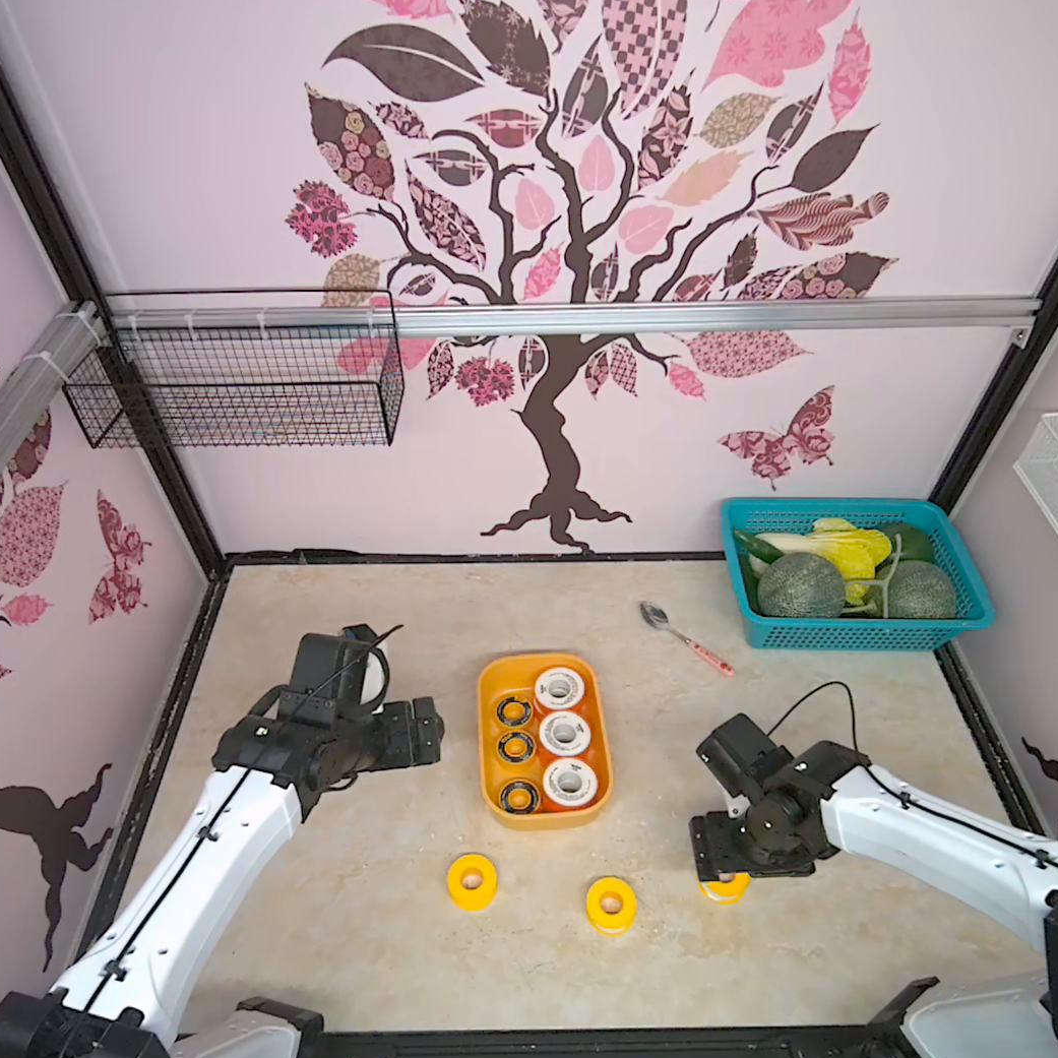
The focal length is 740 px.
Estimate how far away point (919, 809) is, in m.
0.548
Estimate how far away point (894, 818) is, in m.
0.553
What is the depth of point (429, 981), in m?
0.827
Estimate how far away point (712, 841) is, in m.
0.774
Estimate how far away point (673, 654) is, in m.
1.114
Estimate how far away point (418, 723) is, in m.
0.742
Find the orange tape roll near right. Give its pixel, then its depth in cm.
(567, 783), 92.9 cm
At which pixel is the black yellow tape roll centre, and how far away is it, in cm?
(522, 796), 94.6 cm
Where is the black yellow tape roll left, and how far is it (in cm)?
(515, 748), 100.2 cm
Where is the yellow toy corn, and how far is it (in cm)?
(858, 554), 110.9 cm
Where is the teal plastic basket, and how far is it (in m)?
(808, 572), 1.027 m
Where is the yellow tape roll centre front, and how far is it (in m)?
(620, 922), 0.848 m
